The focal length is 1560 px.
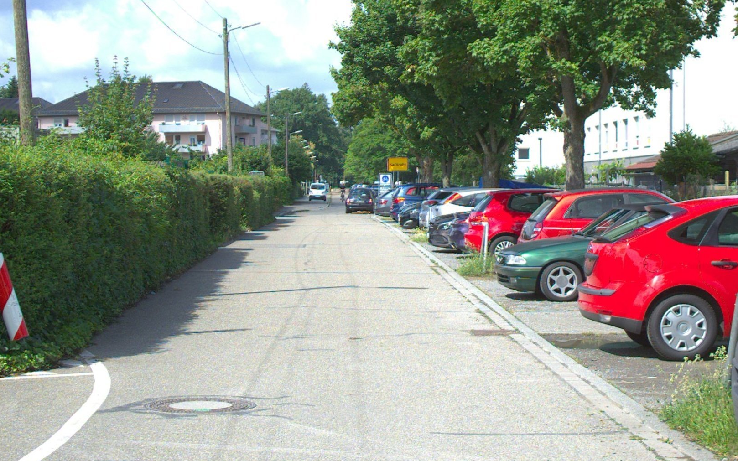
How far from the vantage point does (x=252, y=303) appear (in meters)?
20.7

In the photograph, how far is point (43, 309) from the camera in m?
13.3

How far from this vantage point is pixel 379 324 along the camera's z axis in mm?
17785

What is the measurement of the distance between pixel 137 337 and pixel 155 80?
14.5 meters

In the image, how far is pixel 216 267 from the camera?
28.4m

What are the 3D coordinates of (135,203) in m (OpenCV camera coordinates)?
(-2.92, -0.34, 19.51)

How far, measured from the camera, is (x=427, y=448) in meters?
9.25

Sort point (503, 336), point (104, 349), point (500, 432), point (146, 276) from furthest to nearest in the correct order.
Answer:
point (146, 276)
point (503, 336)
point (104, 349)
point (500, 432)

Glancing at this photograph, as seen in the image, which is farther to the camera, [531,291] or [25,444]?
[531,291]

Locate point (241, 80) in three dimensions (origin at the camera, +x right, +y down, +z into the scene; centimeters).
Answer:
(-463, -544, 5689)

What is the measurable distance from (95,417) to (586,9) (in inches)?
607

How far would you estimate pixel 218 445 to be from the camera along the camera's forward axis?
939 centimetres

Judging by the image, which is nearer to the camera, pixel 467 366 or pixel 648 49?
pixel 467 366

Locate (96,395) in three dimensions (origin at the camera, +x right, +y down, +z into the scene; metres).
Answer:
(-2.04, 1.22, 11.65)

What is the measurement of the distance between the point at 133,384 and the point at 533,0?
1353 cm

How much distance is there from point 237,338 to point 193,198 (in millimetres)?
12372

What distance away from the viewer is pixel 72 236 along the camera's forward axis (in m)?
14.9

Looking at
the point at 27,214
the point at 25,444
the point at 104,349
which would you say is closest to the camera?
the point at 25,444

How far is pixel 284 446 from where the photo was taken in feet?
30.8

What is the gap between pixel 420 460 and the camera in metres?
8.94

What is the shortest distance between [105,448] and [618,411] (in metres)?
3.73

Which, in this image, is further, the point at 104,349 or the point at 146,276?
the point at 146,276

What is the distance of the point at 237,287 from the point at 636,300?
10384 mm
